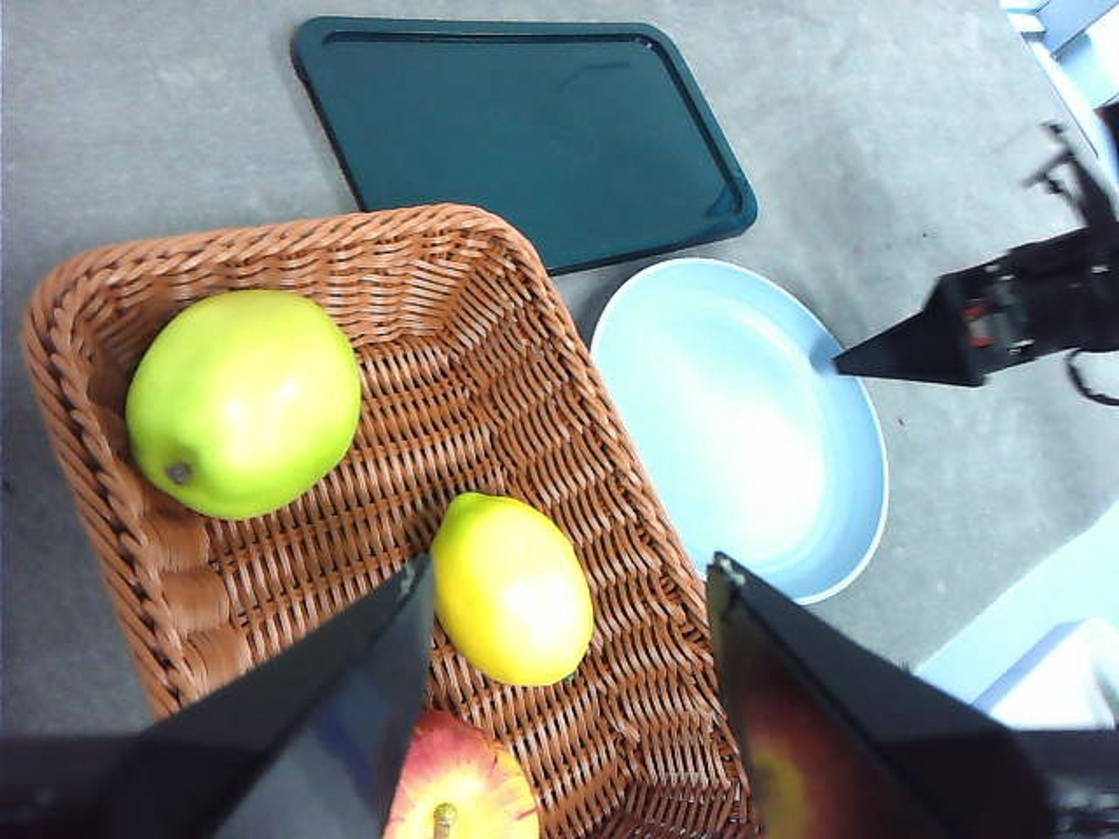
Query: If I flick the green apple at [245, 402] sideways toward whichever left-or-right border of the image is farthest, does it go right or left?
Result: right
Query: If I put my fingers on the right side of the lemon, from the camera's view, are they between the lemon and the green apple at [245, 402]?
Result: no
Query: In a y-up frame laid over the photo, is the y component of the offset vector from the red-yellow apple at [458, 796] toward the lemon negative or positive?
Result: positive
